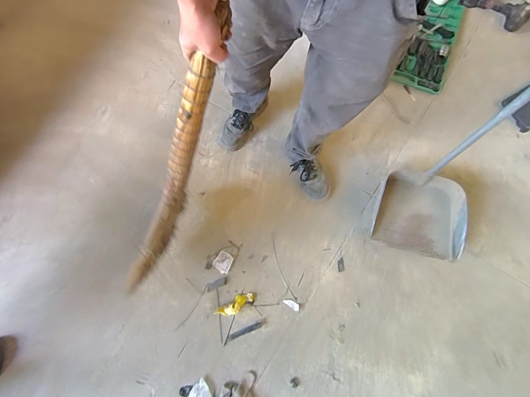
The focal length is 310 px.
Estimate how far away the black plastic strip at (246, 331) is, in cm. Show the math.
Endpoints: (227, 338), (264, 322)
True size ≈ 12.9 cm
Size in pixels = √((264 − 227)² + (338 − 322)²) = 40 px
Depth = focal length × true size / size in pixels = 310 × 12.9 / 40 = 100.0 cm
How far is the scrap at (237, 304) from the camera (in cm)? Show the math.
Endpoints: (220, 314), (253, 293)
True size ≈ 12.7 cm
Size in pixels = √((253 − 220)² + (314 − 293)²) = 39 px
Depth = focal length × true size / size in pixels = 310 × 12.7 / 39 = 100.9 cm
